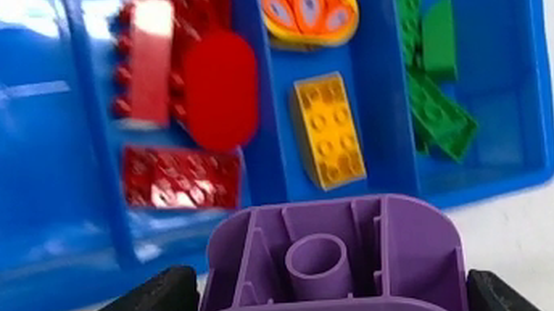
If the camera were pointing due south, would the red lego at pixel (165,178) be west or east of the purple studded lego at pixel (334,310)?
east
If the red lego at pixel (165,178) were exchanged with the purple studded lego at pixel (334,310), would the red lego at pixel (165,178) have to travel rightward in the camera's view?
yes
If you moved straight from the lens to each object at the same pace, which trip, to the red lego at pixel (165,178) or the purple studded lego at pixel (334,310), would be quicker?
the purple studded lego
